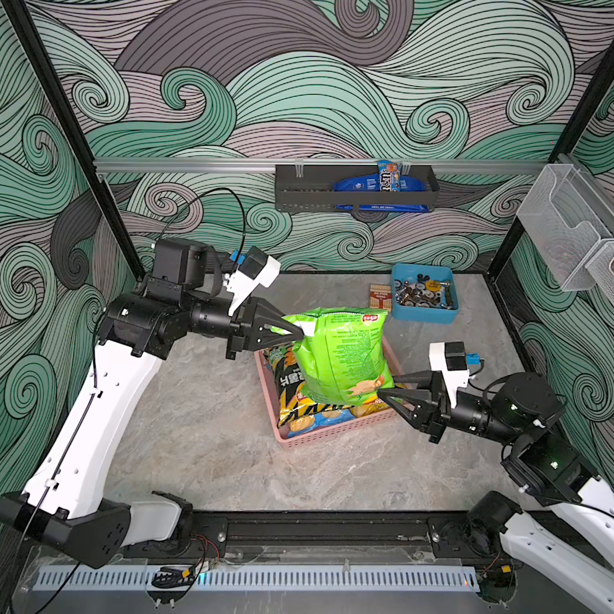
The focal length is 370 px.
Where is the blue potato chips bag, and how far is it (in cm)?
(324, 420), 86.6 cm
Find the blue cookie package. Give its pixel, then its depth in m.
(363, 183), 0.947 m
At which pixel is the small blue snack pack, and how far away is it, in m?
(389, 172), 0.926 m
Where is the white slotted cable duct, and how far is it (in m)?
(462, 579), 0.703 m
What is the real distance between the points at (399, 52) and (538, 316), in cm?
77.9
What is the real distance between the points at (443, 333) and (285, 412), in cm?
55.8
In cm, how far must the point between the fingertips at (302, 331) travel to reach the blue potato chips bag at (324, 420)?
40.5
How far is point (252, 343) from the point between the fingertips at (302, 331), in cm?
7.3
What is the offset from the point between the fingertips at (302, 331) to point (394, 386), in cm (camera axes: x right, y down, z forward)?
14.3, 8.8, 3.8
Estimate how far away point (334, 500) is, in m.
0.797
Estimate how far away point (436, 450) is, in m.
0.867
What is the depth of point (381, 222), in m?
1.142
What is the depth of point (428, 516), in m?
0.780
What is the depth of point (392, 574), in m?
0.712
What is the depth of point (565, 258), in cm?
82.5
